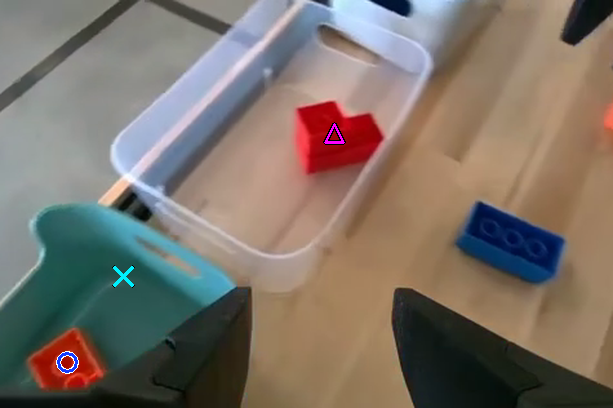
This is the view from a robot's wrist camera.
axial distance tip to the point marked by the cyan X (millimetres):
160
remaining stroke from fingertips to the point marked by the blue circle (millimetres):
112
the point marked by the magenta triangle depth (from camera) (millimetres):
294
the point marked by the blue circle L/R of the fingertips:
left
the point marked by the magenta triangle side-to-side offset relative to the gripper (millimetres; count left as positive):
-19
